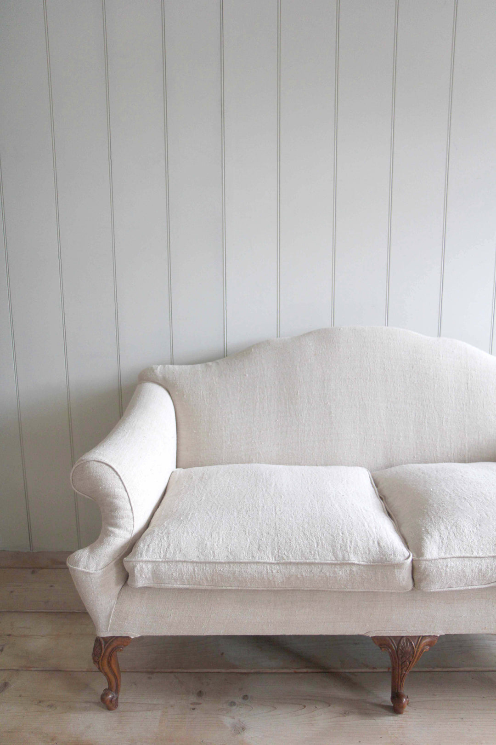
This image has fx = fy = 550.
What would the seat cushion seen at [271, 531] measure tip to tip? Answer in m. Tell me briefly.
Around 0.56 m, longest side.
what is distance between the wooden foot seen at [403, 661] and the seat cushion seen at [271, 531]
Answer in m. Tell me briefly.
About 0.41 m apart.
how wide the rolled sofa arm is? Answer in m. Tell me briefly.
It measures about 0.20 m.
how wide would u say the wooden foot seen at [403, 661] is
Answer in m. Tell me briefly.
I'd put it at 0.11 m.
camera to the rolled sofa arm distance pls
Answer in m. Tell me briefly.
Around 1.22 m.
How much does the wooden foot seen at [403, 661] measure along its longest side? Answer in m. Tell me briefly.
It comes to about 0.17 m.
